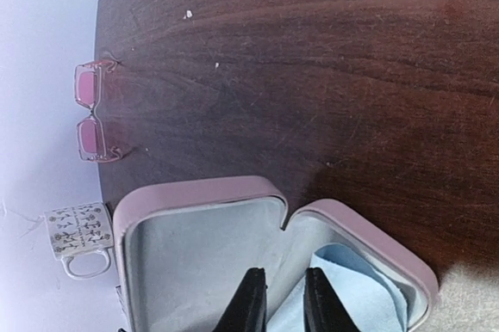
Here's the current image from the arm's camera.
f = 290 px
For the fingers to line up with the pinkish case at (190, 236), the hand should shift 0.035 metres to the left.
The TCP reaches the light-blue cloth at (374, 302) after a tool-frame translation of 0.035 metres to the right, 0.014 metres down and 0.004 metres back.
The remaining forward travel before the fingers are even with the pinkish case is 0.013 metres.
